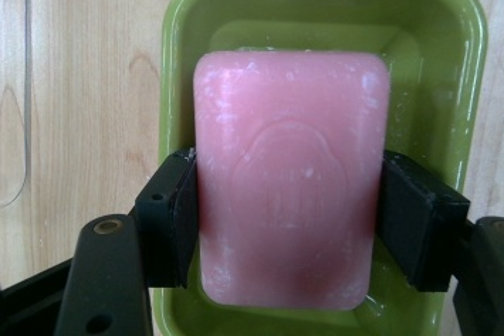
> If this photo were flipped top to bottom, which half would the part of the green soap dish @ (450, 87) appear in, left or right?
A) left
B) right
B
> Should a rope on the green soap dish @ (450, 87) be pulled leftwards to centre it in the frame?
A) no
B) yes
B
